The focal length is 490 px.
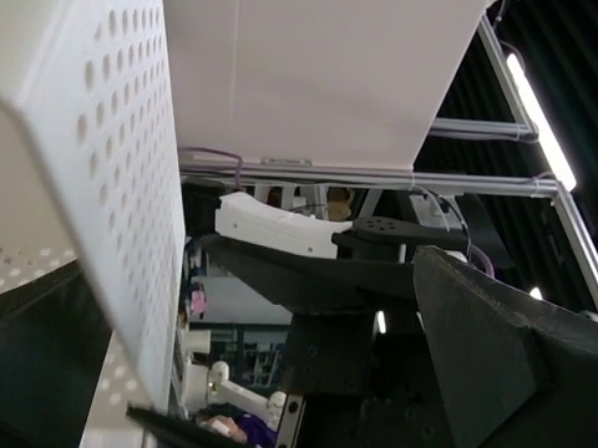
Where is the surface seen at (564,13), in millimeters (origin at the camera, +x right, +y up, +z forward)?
(1492, 1185, 2701)

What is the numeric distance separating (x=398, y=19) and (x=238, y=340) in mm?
5888

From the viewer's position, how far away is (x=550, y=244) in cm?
311.0

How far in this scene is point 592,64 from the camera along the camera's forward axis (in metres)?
2.507

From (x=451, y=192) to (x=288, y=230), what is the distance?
0.671 m

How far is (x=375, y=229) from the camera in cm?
54.3

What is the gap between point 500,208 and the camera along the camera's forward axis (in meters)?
3.688

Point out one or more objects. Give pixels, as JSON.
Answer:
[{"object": "box", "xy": [120, 146]}]

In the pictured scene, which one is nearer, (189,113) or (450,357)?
(450,357)

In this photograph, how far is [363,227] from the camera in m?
0.553

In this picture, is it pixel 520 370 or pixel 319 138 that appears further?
pixel 319 138

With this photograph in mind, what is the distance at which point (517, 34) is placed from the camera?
3.303 m

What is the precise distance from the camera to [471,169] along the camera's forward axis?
12.768ft

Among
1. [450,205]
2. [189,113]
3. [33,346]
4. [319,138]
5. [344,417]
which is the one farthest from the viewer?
[450,205]

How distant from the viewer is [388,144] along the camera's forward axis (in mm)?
1076

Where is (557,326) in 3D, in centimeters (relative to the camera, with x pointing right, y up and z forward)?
(4.3, -1.7, 8.3)

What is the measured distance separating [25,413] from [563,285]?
3353mm

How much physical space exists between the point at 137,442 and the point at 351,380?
0.784 m
